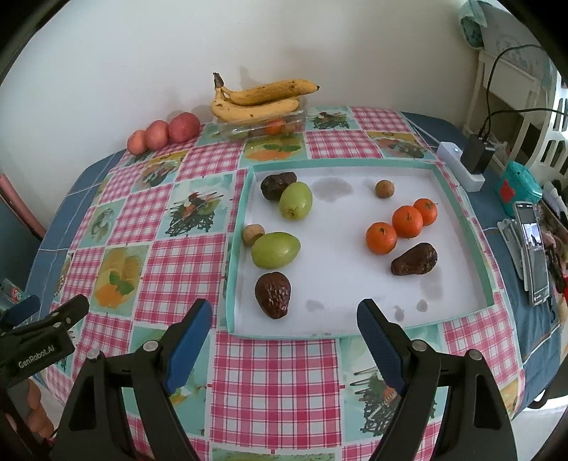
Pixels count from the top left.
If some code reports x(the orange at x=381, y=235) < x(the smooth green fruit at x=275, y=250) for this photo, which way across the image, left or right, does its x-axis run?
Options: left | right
left
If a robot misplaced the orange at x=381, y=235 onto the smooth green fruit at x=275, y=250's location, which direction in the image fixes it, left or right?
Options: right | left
right
